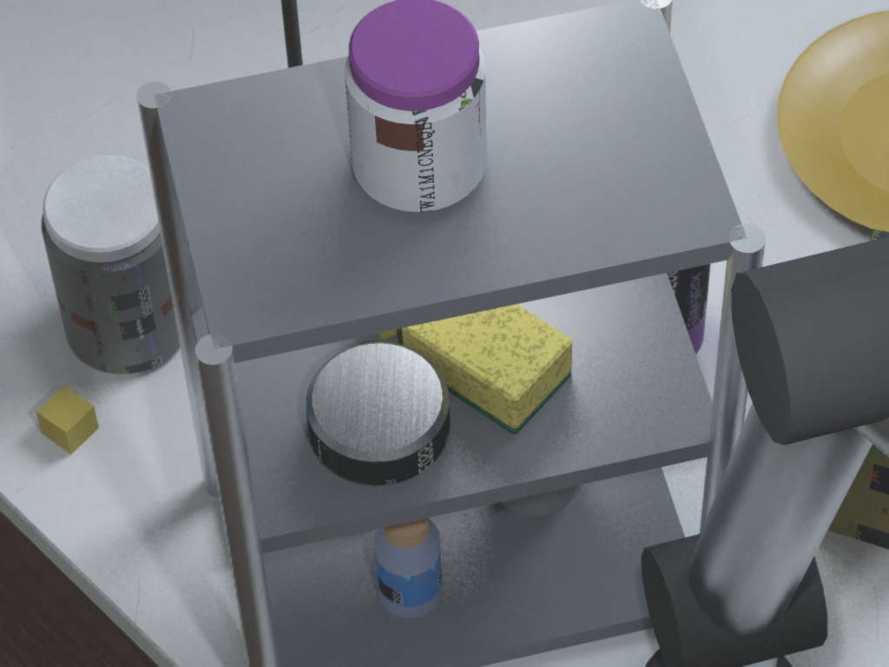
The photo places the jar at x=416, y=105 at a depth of 4.8 ft.
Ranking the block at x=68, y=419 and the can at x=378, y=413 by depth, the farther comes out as the block.
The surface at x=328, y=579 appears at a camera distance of 6.1 ft.
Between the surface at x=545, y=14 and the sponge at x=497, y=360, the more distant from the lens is the surface at x=545, y=14.
